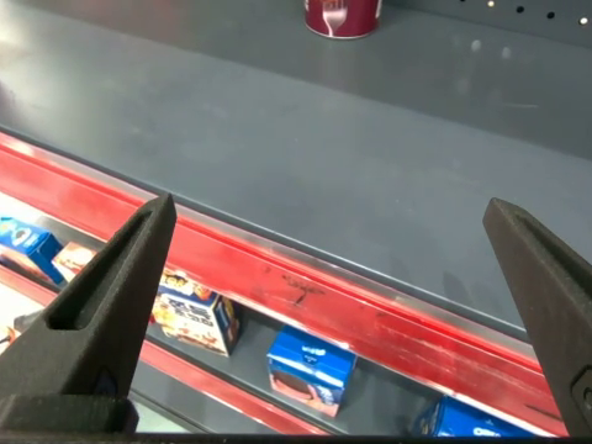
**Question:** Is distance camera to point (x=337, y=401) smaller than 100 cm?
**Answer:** Yep

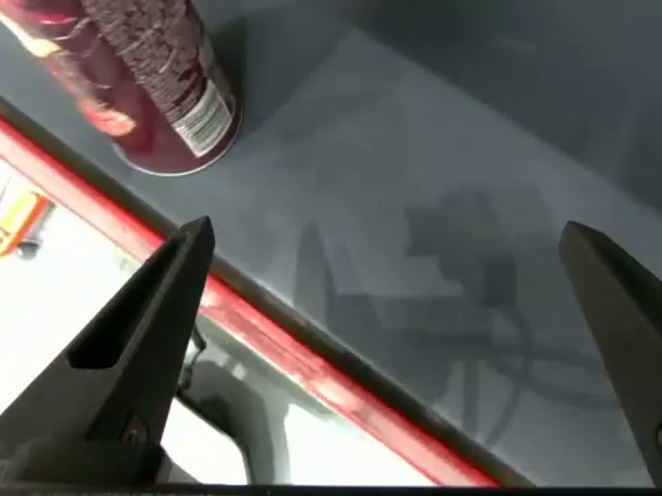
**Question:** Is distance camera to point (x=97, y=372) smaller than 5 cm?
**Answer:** Nope

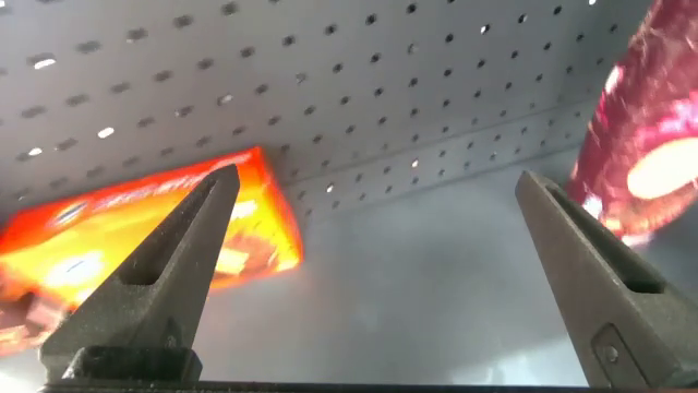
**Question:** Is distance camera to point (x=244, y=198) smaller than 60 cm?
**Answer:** Yep

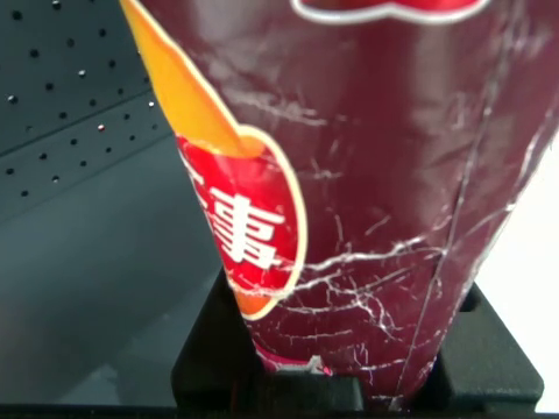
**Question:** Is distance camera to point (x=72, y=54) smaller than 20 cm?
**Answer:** Nope

